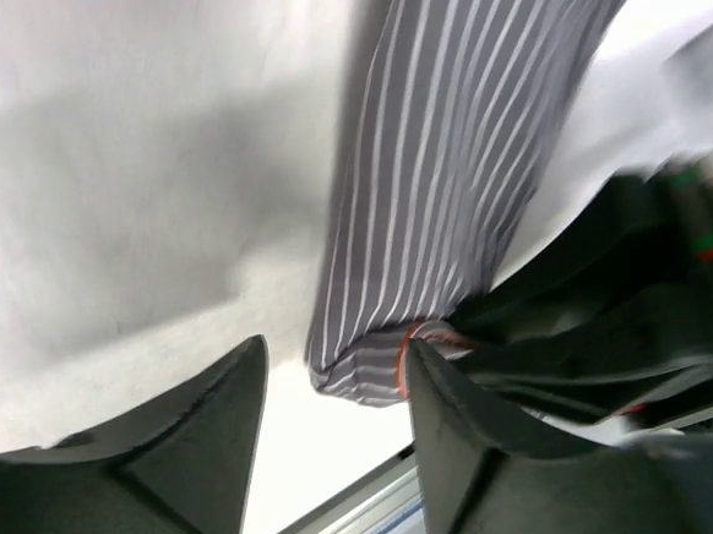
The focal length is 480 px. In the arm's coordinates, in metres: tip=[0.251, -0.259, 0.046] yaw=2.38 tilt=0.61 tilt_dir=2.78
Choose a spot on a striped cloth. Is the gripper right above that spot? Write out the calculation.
Striped cloth: at (474, 75)
Spot straight below the gripper: (286, 283)
Gap right in the image: about 0.065 m
Gap up in the image: about 0.066 m
Image right, in the arm's axes = (cos(yaw), sin(yaw)) = (cos(2.38), sin(2.38)) = (-0.724, 0.690)
Image up, in the arm's axes = (-sin(yaw), cos(yaw)) = (-0.690, -0.724)
Move = gap right * image right + gap up * image up = 0.065 * (-0.724, 0.690) + 0.066 * (-0.690, -0.724) = (-0.093, -0.003) m
New position = tip + move = (0.251, -0.259) + (-0.093, -0.003) = (0.158, -0.262) m
Length of the move = sqrt((-0.093)^2 + (-0.003)^2) = 0.093 m
Lined up (within 0.02 m)? 0.093 >= 0.02, so no
